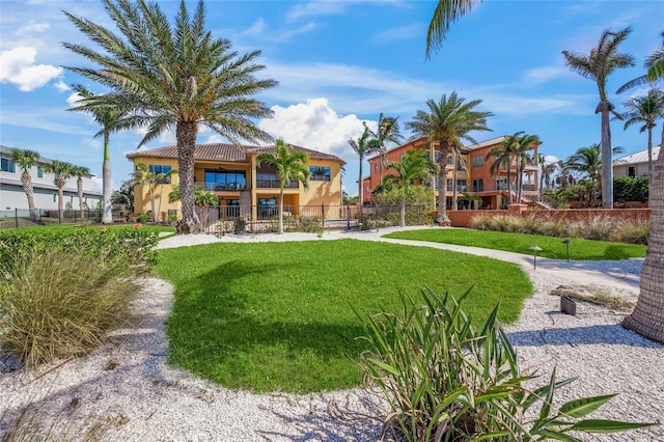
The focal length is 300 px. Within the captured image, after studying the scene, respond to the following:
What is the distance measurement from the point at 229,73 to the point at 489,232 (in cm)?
1774

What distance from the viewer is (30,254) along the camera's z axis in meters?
5.77

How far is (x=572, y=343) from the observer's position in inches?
174

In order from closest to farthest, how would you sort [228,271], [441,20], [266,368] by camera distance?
1. [266,368]
2. [441,20]
3. [228,271]

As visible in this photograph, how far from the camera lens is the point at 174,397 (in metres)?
3.35

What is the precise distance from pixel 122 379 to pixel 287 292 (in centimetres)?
313

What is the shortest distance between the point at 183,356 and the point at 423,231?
17792 mm

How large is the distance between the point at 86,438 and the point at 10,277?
385 cm

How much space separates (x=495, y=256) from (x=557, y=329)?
6.67 meters

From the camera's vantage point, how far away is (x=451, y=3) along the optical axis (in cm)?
535

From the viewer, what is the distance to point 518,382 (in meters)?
1.84

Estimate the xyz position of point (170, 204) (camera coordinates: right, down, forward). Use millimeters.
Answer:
(-17564, -1751, 32469)

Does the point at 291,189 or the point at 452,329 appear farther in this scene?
the point at 291,189

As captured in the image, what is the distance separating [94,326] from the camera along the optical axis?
442 centimetres

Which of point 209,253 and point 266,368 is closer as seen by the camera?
point 266,368

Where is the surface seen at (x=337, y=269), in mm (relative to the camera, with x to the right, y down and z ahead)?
(159, 1348, 8336)

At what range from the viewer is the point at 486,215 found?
2219 cm

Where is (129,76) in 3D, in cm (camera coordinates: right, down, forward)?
(-919, -656, 1351)

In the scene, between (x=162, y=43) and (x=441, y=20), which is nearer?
(x=441, y=20)

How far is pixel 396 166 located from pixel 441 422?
76.4ft

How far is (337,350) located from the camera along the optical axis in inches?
163

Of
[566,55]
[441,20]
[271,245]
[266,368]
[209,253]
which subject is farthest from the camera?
[566,55]

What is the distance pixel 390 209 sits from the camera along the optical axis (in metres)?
26.9
